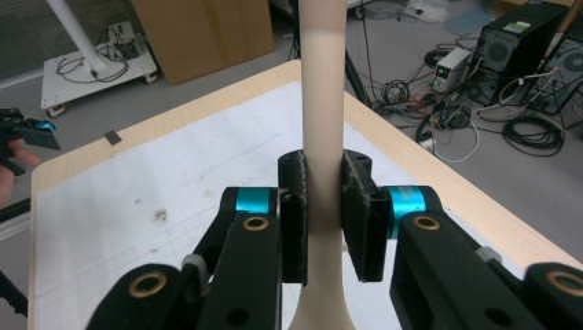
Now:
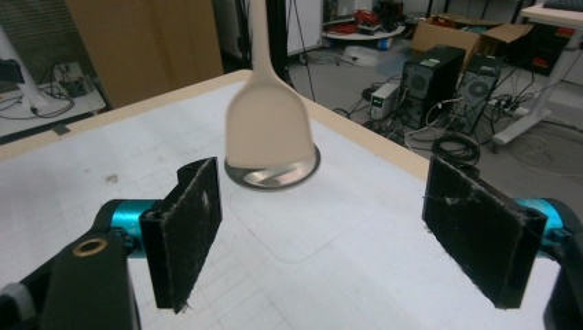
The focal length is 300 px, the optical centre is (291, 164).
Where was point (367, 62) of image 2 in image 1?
[434, 16]
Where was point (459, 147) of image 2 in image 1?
[538, 131]
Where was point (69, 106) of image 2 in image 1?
[124, 69]
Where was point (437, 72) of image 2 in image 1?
[525, 39]
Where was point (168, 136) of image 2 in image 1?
[216, 160]
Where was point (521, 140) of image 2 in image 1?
out of view
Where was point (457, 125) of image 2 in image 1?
[539, 103]
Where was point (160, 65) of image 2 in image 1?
[207, 27]
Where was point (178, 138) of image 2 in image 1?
[225, 163]
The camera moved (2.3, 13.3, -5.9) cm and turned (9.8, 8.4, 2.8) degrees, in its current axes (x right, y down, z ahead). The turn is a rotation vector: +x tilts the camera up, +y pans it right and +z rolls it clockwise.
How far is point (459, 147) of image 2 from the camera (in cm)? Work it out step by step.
Same point in image 1: (538, 131)
Lens distortion: small
Without the rotation = (538, 131) rotated by (-9.8, -8.4, -2.8) degrees = (470, 173)
Disparity in y = 173 - 147 = 26 px
Pixels from centre = 173 - 164 = 9 px
Depth = (focal length * move down - pixels from centre * move ahead) / disparity = (300 * 13.3 - 9 * (-5.9)) / 26 = (3990 - (-53.1)) / 26 = 4043.1 / 26 = 155.5 cm
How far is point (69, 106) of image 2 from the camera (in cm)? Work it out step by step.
Same point in image 1: (124, 69)
Lens distortion: small
Without the rotation = (124, 69) rotated by (-9.8, -8.4, -2.8) degrees = (65, 126)
Disparity in y = 126 - 106 = 20 px
Pixels from centre = 126 - 164 = -38 px
Depth = (focal length * move down - pixels from centre * move ahead) / disparity = (300 * 13.3 - (-38) * (-5.9)) / 20 = (3990 - 224.2) / 20 = 3765.8 / 20 = 188.3 cm
